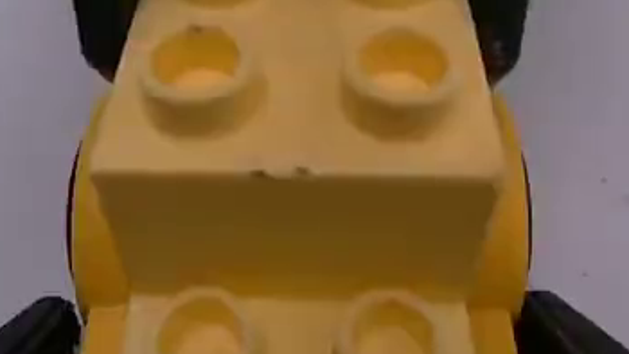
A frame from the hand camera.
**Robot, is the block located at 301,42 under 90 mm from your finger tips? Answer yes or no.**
Yes.

